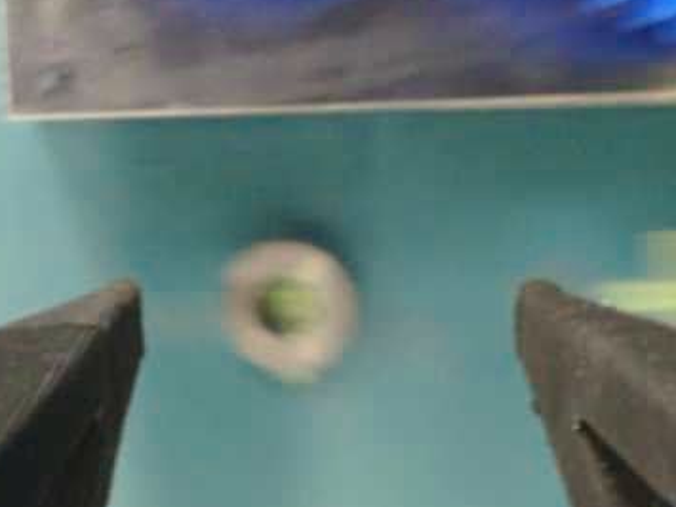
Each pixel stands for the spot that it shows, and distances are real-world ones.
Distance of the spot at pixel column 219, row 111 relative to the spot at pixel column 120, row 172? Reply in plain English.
It's about 3.1 cm.
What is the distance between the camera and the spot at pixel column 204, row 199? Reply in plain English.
Looks like 22.8 cm.
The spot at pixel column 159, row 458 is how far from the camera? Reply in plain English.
I'd say 23.0 cm.
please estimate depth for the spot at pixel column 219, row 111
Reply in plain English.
That's 20.4 cm.
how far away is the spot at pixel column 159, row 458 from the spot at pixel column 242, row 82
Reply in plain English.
Approximately 7.4 cm.
